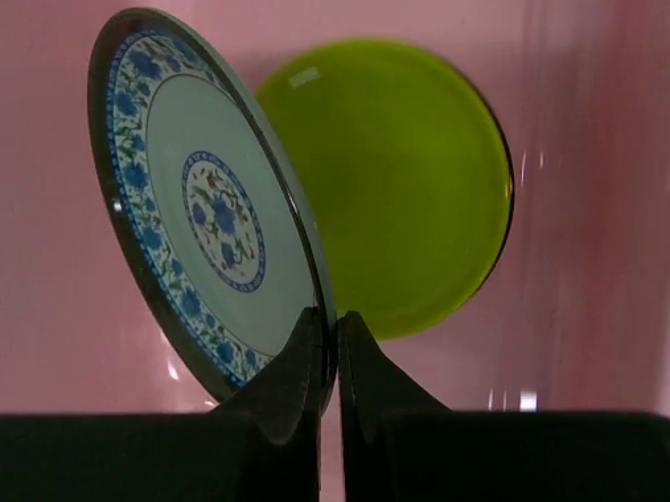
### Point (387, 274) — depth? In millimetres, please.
Approximately 271 mm.

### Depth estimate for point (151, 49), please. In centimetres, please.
Approximately 16.8 cm.

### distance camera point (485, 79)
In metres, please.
Approximately 0.257 m.

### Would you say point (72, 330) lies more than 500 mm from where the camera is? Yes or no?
No.

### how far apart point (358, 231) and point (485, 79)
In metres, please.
Approximately 0.099 m.

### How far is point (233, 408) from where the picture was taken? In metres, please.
Approximately 0.081 m.

